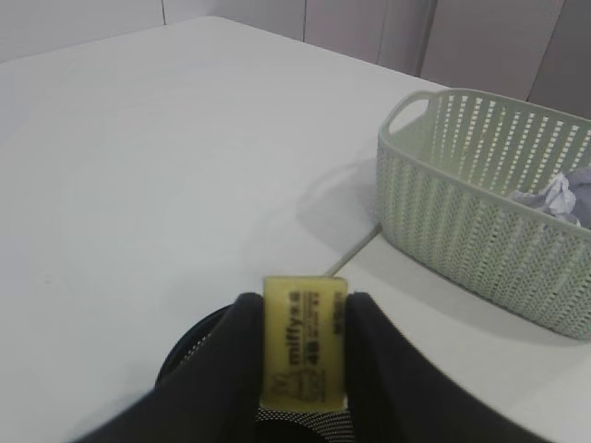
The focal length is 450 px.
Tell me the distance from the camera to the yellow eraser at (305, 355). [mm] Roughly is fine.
110 millimeters
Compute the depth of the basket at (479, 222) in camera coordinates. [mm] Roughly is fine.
295 millimeters
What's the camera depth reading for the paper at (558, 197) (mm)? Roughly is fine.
310 millimeters
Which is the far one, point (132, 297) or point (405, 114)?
point (405, 114)
